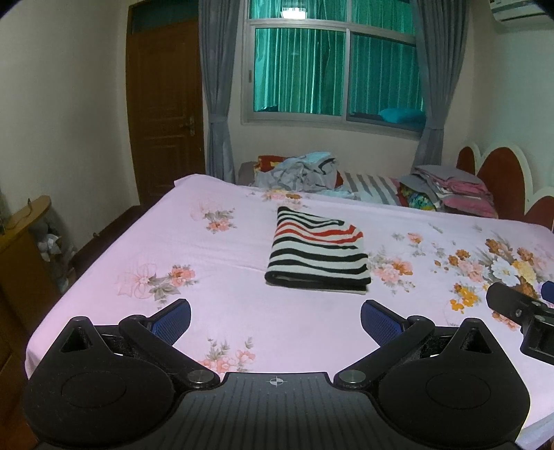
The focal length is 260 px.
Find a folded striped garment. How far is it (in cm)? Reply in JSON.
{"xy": [317, 256], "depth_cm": 58.1}
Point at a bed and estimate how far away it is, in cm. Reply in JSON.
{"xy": [222, 287], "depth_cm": 52.0}
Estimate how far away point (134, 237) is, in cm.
63.6
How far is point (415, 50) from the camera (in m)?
1.611
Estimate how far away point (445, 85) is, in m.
1.611
